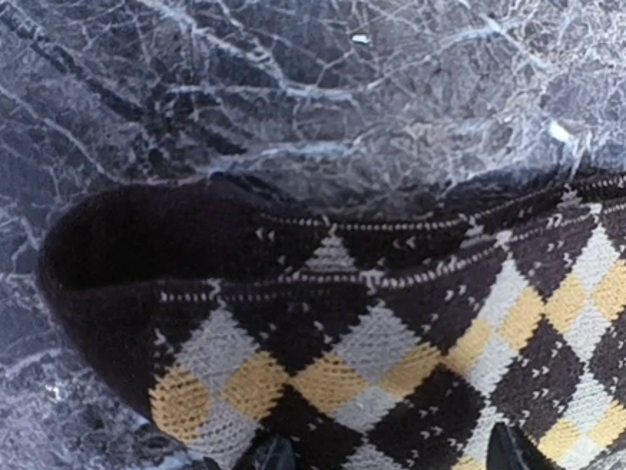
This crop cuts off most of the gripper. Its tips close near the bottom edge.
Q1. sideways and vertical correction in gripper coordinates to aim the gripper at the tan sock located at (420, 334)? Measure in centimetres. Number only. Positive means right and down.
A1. [0.5, -2.8]

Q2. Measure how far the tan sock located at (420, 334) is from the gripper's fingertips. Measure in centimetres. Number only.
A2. 2.9

